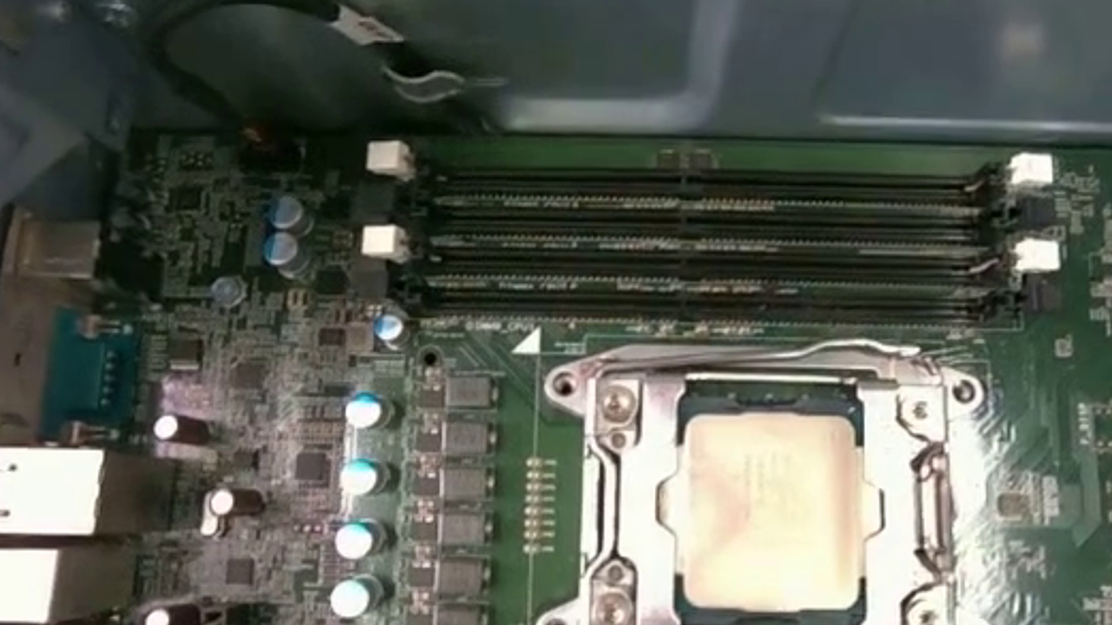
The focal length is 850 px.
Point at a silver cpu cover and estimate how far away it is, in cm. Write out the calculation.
Position in the image: (773, 508)
Edge pixels: (586, 512), (951, 502)
Size in the image = √((951 − 586)² + (512 − 502)²) = 365 px
Actual size ≈ 8.2 cm
Depth = focal length × actual size / size in the image = 850 × 8.2 / 365 = 19.1 cm
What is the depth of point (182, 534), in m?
0.192
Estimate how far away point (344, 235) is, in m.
0.205
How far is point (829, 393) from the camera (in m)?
0.197
